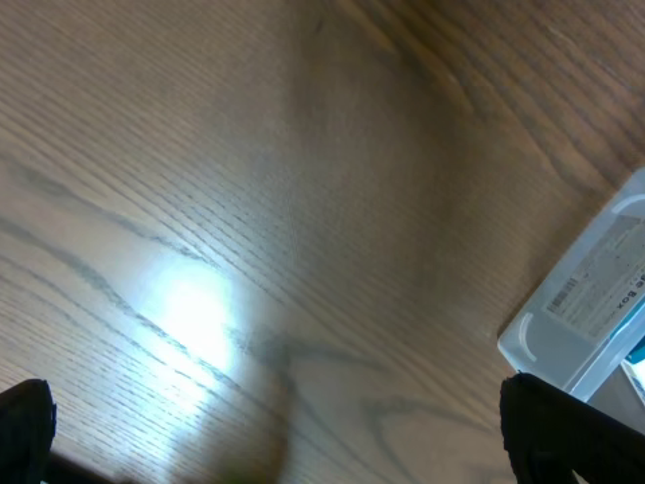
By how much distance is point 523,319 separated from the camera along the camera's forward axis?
12.66 inches

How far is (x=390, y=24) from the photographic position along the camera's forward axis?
27.8cm

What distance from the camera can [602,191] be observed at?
1.045 ft

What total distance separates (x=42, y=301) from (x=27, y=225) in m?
0.056

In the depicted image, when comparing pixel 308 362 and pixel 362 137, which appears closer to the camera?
pixel 362 137

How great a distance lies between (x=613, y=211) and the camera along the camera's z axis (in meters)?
0.312

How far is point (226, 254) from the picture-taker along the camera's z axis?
0.302 m

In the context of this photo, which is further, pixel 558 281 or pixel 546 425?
pixel 558 281

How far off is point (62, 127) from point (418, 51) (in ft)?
0.772

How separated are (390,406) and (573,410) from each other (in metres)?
0.283

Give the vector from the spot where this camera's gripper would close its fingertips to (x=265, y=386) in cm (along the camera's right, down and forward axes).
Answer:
(-3.6, 7.6, 23.3)

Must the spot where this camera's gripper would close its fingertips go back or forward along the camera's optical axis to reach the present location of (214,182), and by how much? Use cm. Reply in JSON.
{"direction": "forward", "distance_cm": 19.4}

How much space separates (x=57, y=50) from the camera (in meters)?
0.260

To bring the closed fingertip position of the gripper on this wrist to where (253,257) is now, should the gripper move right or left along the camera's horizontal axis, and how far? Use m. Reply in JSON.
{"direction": "left", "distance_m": 0.041}

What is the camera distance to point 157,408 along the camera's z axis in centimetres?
32.4

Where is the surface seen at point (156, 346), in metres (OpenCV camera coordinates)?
(-0.122, 0.077, 0.312)

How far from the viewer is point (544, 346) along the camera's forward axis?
285 millimetres

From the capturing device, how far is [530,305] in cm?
32.4

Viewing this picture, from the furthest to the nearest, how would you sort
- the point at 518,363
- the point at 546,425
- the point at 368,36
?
the point at 518,363 → the point at 368,36 → the point at 546,425

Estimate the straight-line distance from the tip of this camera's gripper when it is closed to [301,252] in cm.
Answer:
21.3

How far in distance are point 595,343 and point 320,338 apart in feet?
0.554

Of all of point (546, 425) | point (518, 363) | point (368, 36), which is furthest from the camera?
point (518, 363)

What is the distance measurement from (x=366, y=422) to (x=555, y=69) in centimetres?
28.5

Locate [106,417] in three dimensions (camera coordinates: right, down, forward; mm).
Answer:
(-166, 135, 322)

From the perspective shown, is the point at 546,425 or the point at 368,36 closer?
the point at 546,425

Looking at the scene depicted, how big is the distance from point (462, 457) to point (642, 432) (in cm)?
14.3

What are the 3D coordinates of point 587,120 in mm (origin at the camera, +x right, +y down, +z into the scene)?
(178, -82, 305)
